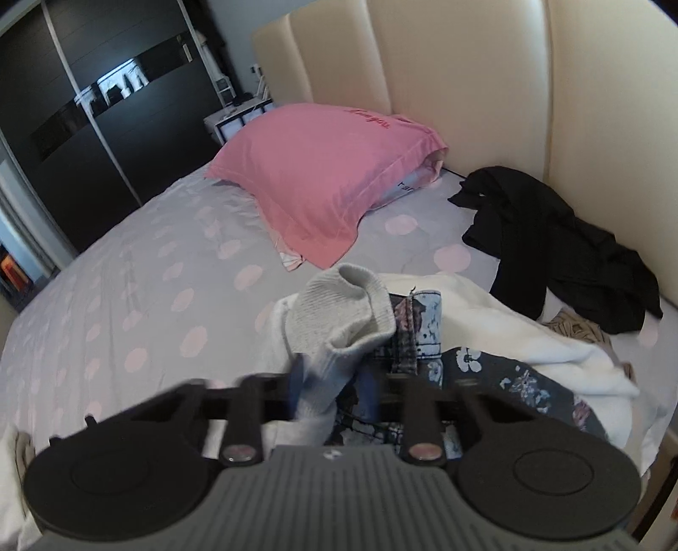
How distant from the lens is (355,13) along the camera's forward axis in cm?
58.7

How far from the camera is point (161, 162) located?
1.819 m

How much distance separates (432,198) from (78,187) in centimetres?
222.9

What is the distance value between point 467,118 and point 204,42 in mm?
1984

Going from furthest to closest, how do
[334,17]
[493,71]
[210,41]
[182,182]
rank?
[210,41], [182,182], [334,17], [493,71]

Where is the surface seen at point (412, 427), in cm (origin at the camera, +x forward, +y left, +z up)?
(6.4, -1.7, -3.1)

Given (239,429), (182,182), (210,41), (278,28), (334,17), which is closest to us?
(239,429)

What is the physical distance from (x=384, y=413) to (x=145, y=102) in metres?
2.299

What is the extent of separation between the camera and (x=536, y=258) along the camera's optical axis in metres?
0.471

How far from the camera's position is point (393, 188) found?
0.683m

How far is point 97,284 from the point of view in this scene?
2.833 feet

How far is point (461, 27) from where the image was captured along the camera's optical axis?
16.40 inches

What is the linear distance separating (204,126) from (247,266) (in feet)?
5.635

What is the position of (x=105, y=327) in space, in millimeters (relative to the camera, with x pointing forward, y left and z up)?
(691, 631, -112)

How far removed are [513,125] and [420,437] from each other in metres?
0.630

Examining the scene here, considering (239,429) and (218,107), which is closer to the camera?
(239,429)

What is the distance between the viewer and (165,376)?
533 mm

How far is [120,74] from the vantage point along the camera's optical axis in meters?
1.349

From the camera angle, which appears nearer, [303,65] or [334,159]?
[334,159]

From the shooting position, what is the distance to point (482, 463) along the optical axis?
0.048 m

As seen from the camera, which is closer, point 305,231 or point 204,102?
point 305,231

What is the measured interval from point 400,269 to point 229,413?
521 mm

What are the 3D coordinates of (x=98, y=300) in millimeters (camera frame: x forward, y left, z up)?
(794, 755, -46)
